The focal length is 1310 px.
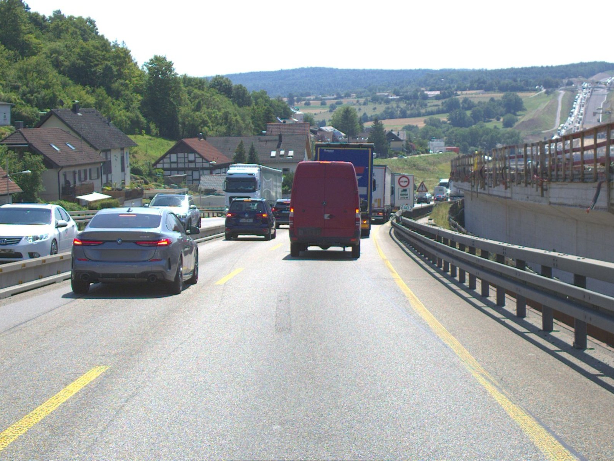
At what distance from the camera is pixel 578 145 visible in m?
44.0

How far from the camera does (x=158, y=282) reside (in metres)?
20.6

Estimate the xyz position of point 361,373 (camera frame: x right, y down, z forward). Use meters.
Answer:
(0.49, 1.29, 11.97)

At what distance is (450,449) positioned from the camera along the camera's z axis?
8343 millimetres

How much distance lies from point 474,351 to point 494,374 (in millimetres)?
1825

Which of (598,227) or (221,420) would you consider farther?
(598,227)

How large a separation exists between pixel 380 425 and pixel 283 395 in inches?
56.8

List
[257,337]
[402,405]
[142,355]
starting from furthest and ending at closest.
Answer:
[257,337], [142,355], [402,405]

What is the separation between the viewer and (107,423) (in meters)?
9.09

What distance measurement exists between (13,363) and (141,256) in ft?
26.5

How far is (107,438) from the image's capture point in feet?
28.0

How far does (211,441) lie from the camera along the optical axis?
27.8 ft

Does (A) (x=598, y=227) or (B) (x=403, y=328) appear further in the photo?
(A) (x=598, y=227)

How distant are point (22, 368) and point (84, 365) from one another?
585 mm

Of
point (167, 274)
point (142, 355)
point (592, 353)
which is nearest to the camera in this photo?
point (142, 355)

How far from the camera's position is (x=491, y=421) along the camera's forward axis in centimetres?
948

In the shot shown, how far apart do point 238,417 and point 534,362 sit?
180 inches

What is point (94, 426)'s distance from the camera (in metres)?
8.92

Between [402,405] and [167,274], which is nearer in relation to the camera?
[402,405]

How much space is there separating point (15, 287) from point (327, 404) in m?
11.5

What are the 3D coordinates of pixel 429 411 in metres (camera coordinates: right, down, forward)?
(0.92, 1.34, 9.87)

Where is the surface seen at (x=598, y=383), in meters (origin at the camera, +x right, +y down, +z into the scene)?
(2.57, 1.34, 11.65)

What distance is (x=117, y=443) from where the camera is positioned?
837 centimetres
